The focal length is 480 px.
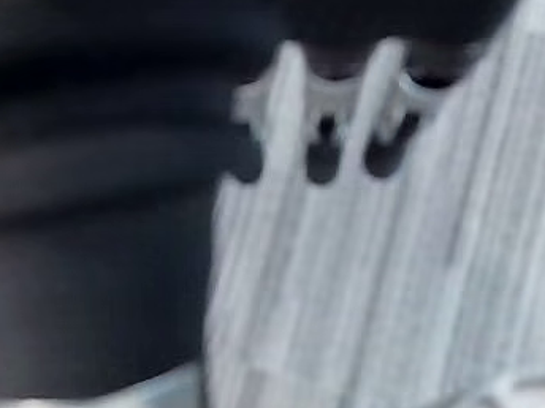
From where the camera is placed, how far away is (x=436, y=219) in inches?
22.98

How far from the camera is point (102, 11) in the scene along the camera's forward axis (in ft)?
0.15

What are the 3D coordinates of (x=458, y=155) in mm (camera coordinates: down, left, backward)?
(-55, -221, -603)

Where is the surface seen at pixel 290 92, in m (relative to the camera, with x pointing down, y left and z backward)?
(-0.152, -0.024, -0.705)

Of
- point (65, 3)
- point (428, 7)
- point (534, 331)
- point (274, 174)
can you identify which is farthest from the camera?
point (274, 174)

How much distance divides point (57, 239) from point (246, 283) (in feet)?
1.90

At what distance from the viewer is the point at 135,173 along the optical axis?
51mm

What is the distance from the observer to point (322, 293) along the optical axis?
591mm

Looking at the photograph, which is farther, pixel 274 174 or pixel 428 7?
pixel 274 174

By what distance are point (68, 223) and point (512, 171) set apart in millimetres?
607

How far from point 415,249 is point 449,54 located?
1.706 ft

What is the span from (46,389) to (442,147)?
59.2 cm

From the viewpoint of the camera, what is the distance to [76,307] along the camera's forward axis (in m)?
0.08

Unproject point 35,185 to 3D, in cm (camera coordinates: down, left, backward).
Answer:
(-0.2, 2.6, -5.3)

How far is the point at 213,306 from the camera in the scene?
2.051ft

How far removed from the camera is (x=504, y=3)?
0.07m

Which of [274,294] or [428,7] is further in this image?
[274,294]

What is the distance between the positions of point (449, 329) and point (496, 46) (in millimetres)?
352

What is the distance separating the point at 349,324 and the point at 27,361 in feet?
1.70

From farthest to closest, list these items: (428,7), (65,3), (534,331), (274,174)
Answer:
(274,174) > (534,331) > (428,7) > (65,3)

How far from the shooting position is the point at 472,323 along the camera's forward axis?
532 mm

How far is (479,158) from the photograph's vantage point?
0.59m

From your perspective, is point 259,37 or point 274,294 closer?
point 259,37
